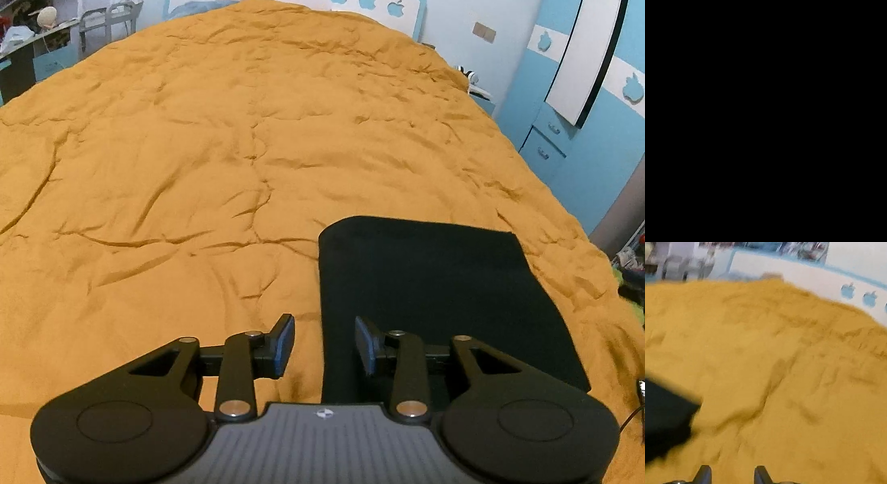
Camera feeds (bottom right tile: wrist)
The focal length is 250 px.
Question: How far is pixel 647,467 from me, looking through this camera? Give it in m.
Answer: 0.206

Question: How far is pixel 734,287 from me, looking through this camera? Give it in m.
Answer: 1.393

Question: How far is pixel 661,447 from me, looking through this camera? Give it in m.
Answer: 0.227

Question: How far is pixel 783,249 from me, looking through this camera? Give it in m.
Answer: 1.862

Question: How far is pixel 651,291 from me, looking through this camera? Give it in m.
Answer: 1.068

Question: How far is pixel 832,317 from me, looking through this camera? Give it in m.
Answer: 1.250

